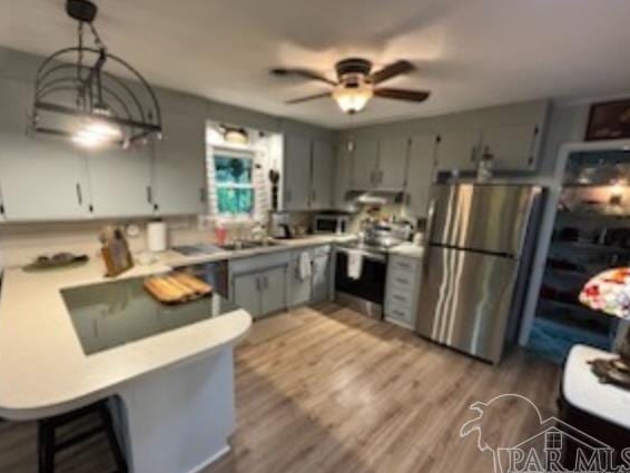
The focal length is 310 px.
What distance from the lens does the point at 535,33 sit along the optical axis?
5.48 ft

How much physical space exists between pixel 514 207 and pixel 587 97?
45.3 inches

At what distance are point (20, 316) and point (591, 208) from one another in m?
4.88

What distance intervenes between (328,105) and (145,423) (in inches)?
117

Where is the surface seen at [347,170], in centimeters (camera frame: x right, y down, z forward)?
(44, -90, 428)

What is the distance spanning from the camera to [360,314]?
381cm

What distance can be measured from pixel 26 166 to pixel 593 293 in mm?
3351

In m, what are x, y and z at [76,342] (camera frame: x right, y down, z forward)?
(-0.97, 0.43, 1.19)

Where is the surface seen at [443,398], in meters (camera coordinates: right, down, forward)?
(0.98, 1.25, 2.34)

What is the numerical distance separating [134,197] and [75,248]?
0.66 metres

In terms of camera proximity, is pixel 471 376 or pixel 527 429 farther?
pixel 471 376

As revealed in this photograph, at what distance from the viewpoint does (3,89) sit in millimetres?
1953

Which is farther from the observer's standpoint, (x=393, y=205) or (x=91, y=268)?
(x=393, y=205)

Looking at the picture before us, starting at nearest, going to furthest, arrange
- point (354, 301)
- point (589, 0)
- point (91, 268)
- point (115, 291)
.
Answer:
1. point (589, 0)
2. point (115, 291)
3. point (91, 268)
4. point (354, 301)

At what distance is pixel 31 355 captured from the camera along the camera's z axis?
107 centimetres

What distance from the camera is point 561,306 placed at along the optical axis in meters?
3.92

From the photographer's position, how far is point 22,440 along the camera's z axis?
1759mm

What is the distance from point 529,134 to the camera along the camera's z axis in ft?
9.41

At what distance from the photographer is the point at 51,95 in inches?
83.6

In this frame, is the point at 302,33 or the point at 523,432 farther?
the point at 523,432

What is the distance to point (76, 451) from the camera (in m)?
1.69

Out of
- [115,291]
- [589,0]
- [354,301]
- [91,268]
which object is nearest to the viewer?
[589,0]

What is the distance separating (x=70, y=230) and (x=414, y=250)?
3307 millimetres
